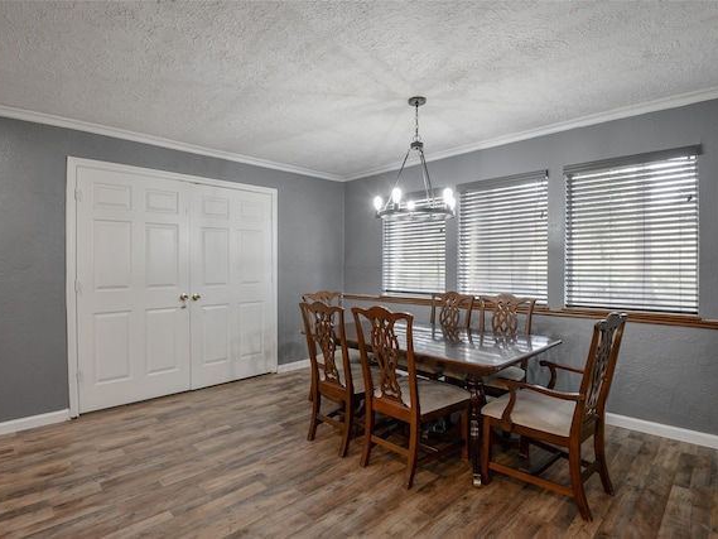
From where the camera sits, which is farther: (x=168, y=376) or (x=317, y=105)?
(x=168, y=376)

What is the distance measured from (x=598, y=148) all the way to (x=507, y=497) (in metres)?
2.82

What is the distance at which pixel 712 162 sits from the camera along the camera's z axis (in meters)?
2.82

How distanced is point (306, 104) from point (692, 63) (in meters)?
2.57

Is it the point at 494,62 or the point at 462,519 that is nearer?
the point at 462,519

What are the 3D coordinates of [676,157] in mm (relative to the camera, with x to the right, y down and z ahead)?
(2403, -849, 2947)

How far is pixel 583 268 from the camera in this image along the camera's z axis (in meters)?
3.42

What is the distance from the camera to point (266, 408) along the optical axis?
12.0 ft

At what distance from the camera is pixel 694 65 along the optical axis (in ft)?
8.04

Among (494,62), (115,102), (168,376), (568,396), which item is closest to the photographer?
(568,396)

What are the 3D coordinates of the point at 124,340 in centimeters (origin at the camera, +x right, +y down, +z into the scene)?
(-219, 66, 376)

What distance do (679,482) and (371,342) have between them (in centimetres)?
202

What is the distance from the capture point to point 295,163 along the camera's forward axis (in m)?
4.83

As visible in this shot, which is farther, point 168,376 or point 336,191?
point 336,191

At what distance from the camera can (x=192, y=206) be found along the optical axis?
419 cm

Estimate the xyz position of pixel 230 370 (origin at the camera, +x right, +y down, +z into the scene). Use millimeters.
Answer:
(-1439, 1130, 4486)

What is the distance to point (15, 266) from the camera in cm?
323

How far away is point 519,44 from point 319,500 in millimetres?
2810

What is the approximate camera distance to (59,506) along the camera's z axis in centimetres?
222

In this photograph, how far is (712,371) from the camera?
281cm

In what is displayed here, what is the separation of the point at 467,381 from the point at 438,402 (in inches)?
13.5

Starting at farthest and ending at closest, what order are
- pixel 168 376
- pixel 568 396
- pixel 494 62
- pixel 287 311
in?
pixel 287 311 → pixel 168 376 → pixel 494 62 → pixel 568 396

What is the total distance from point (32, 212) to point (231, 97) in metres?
1.93
